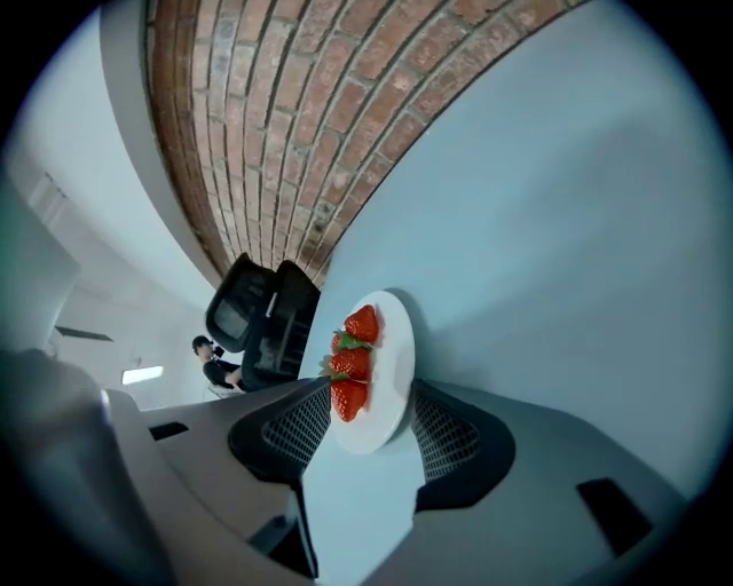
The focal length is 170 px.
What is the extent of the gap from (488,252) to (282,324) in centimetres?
60.1

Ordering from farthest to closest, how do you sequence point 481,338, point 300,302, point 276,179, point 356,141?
point 300,302 > point 276,179 > point 356,141 > point 481,338

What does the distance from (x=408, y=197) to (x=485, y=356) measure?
8.39 inches

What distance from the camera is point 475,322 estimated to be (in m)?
0.085

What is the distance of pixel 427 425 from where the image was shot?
76 mm

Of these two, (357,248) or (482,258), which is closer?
(482,258)

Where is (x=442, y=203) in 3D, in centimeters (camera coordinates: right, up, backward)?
(7.0, 8.3, -14.3)

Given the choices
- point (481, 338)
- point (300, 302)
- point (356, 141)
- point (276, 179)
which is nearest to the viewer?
point (481, 338)

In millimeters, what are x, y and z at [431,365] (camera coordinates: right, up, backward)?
(40, -46, -101)

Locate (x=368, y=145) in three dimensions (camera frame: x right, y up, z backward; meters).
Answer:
(0.002, 0.296, -0.287)

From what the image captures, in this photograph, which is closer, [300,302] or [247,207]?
[247,207]

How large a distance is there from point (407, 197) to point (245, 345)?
57.6 cm

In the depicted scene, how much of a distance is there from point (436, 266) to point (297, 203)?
48.6cm

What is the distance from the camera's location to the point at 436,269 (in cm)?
12.6

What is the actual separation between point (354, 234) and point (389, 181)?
0.487 ft

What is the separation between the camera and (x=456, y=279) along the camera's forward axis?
4.17 inches

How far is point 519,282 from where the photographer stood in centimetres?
6.9

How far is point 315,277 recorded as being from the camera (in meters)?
0.885

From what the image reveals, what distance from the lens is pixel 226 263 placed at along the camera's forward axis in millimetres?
945

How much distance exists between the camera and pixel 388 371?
127 millimetres

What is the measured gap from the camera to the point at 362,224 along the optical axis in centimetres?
37.5

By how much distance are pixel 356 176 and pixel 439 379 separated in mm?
424
